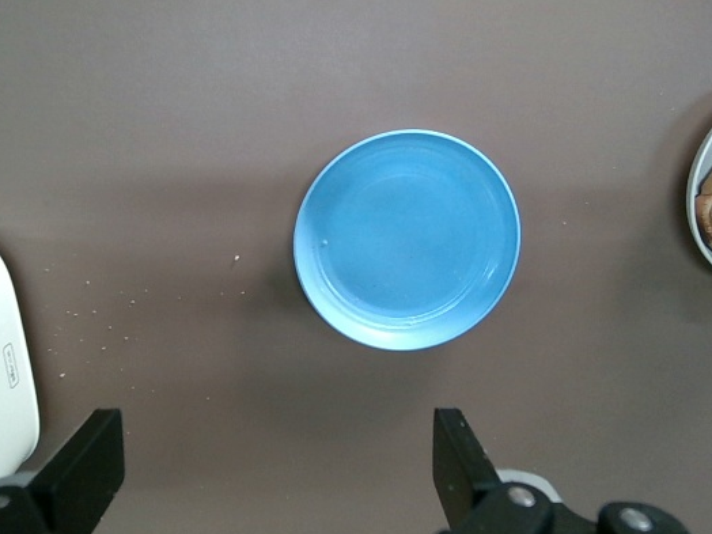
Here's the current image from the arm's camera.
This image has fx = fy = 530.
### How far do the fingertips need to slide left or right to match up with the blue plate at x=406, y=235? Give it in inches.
My estimate is 3.7 in right.

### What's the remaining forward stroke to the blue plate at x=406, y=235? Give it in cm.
The blue plate at x=406, y=235: 31.4 cm.

